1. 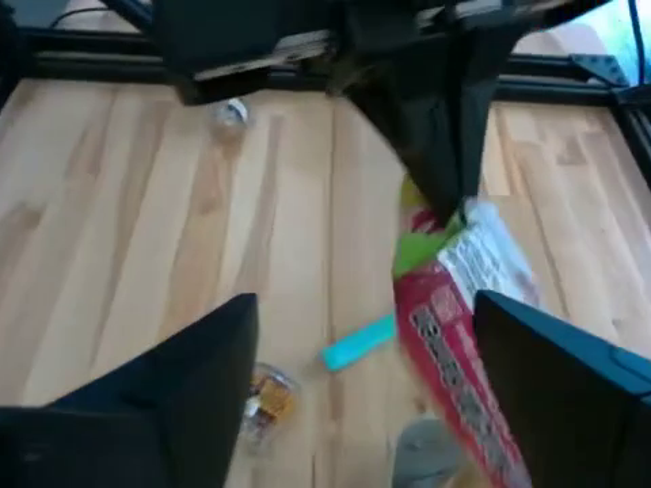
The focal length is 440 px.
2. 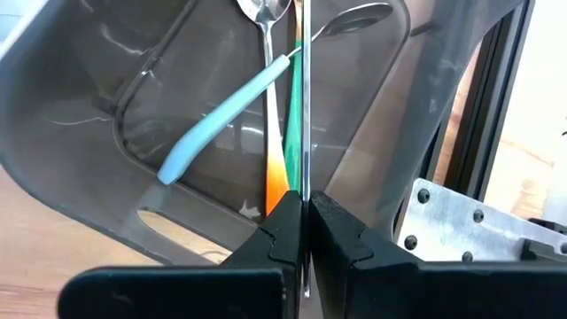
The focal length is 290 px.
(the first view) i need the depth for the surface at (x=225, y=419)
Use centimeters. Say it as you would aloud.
Eight centimetres
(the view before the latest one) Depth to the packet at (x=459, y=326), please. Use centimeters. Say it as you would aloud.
Fifteen centimetres
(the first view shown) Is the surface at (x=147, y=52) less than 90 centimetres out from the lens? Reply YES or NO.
YES
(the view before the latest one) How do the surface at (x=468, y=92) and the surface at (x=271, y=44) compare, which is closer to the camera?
The surface at (x=271, y=44)
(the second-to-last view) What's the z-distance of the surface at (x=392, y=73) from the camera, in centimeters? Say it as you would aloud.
Fifteen centimetres
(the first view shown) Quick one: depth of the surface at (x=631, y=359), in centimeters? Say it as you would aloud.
Seven centimetres
